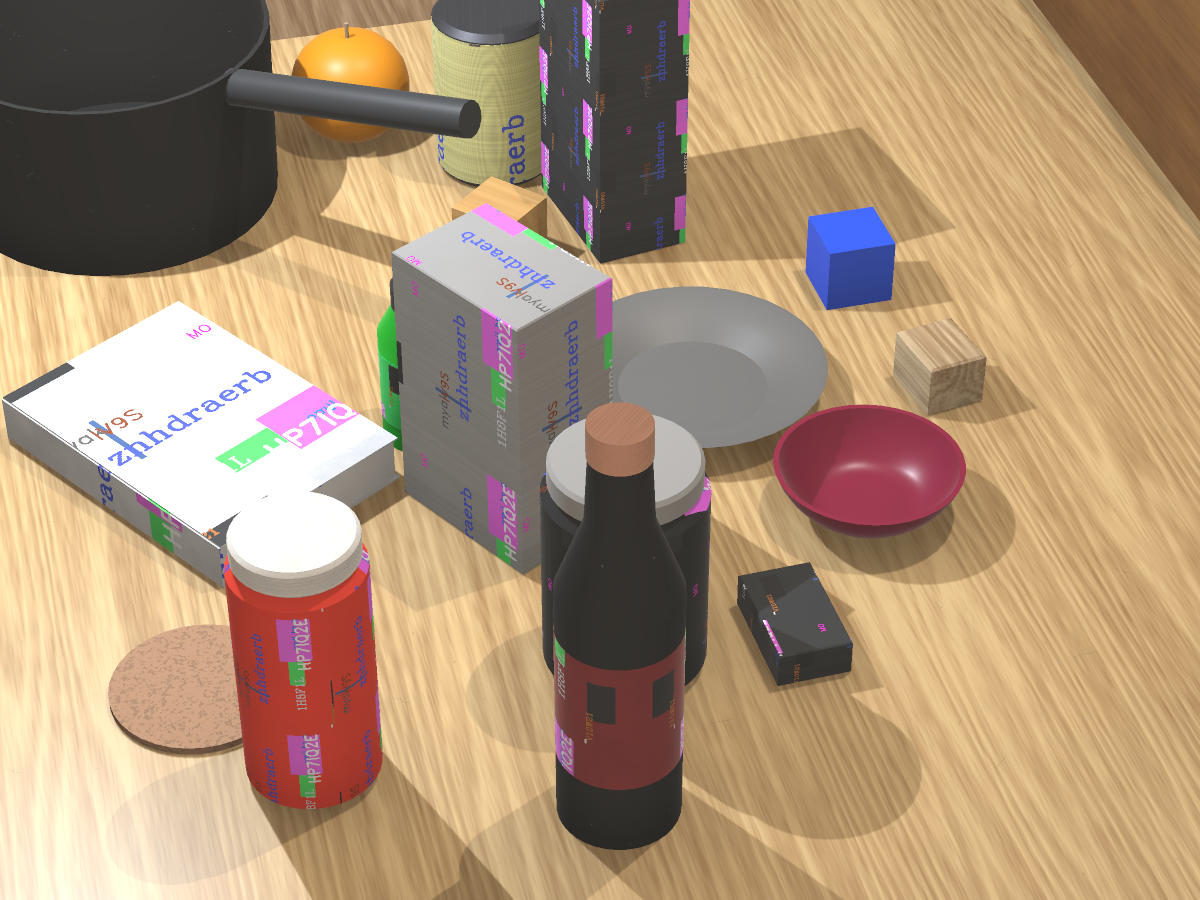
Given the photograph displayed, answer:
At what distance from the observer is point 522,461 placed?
1.448 meters

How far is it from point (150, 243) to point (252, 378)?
16.1 centimetres

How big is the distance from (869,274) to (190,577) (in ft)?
1.461

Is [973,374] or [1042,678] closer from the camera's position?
[1042,678]

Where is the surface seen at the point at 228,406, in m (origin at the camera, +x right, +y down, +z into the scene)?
(-0.203, -0.024, 1.563)

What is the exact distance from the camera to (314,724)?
51.99 inches

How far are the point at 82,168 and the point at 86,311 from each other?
8.5cm

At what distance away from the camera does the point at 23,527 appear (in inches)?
60.09

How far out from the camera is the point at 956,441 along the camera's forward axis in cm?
158.2

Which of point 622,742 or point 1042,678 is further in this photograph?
point 1042,678

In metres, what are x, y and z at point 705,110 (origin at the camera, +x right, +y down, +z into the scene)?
(0.068, -0.220, 1.853)

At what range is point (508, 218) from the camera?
147.2 centimetres

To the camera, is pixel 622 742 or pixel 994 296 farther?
pixel 994 296

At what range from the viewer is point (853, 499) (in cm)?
153.7

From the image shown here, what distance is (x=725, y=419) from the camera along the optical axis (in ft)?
5.222

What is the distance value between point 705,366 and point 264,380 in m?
0.251

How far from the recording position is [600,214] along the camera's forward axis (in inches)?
66.70
